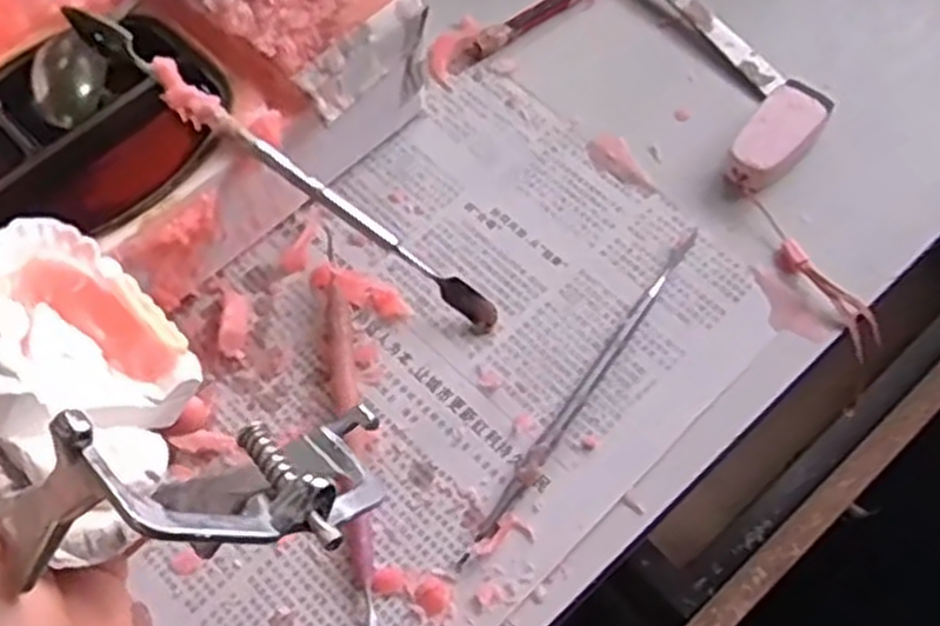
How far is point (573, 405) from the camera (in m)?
0.346
